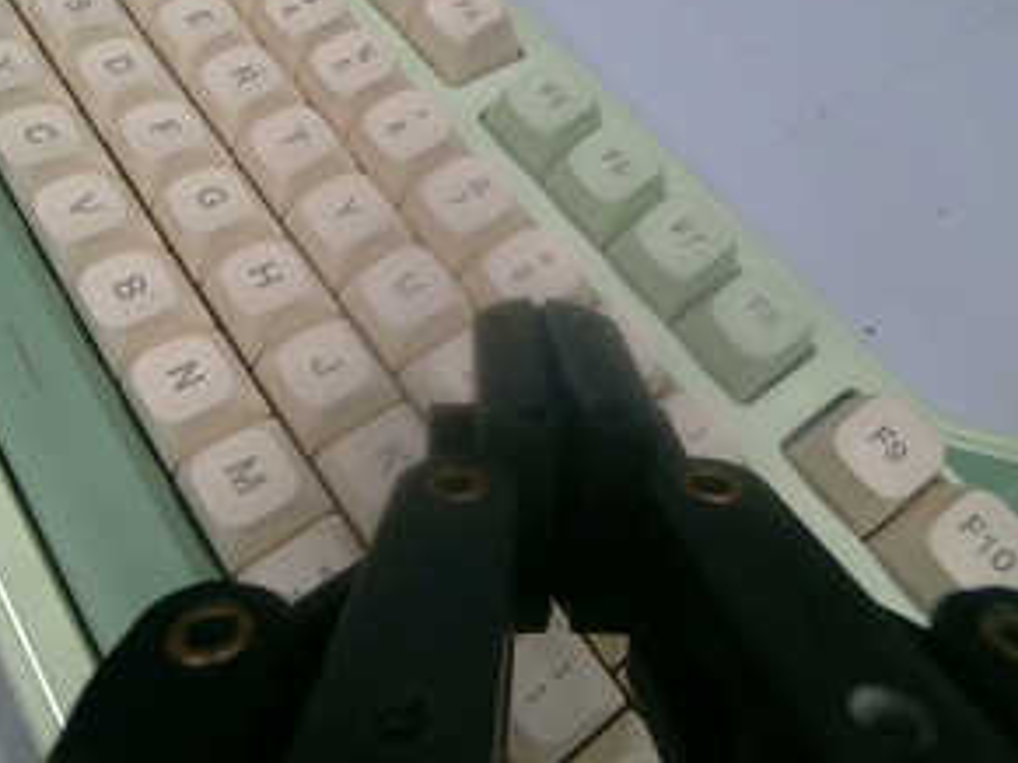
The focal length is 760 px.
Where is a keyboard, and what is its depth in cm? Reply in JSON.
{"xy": [190, 155], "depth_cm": 13.7}
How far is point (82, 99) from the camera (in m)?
0.144
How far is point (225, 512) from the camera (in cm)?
10.7
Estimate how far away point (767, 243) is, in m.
0.189
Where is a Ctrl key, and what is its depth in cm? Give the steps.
Pixel: (956, 544)
Opposite edges: (911, 596), (1009, 507)
Apparent span = √((1009 − 911)² + (596 − 507)²) = 132 px
Physical span ≈ 2.0 cm
Depth = focal length × physical span ÷ apparent span = 760 × 2.0 ÷ 132 = 11.5 cm
